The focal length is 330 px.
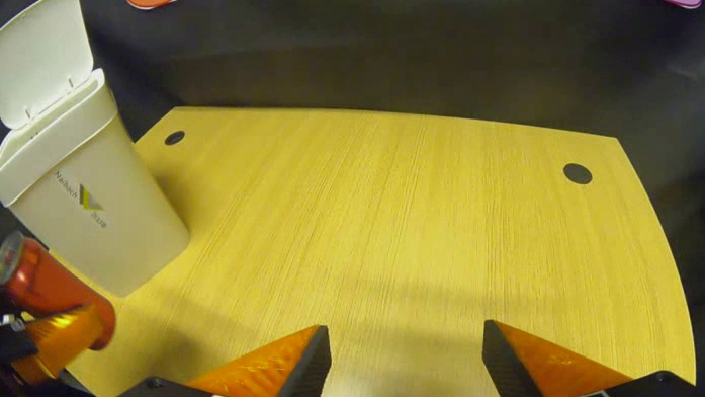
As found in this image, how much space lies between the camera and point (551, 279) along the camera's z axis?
13.12 inches

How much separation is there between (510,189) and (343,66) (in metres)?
0.376

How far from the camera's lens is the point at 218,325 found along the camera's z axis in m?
0.348

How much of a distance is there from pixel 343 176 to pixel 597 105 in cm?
49.2

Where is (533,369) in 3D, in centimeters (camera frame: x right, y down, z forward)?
(6.4, 7.5, 9.2)

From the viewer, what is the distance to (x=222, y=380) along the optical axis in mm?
98

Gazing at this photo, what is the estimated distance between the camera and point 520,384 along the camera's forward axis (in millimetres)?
89

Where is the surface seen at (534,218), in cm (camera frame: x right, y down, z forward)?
(25.3, 3.4, 40.3)

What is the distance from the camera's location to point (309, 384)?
11.4cm

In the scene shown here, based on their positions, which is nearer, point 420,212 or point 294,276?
point 294,276

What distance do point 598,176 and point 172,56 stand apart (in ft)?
2.963

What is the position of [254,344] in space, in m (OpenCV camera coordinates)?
(-0.119, 0.189, 0.328)

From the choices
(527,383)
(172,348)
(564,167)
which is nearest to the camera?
(527,383)

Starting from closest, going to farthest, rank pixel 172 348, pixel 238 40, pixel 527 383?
pixel 527 383 → pixel 172 348 → pixel 238 40

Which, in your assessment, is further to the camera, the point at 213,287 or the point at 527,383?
the point at 213,287

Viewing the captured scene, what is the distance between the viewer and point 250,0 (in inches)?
17.84

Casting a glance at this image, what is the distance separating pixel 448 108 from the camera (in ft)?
1.867

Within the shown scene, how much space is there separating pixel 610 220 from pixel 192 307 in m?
0.609

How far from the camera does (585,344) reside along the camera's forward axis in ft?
0.860

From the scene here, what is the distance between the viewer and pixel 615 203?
0.393m

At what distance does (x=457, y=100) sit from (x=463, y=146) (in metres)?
0.104

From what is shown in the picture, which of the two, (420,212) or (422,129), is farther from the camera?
(422,129)

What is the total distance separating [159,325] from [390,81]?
1.901 ft
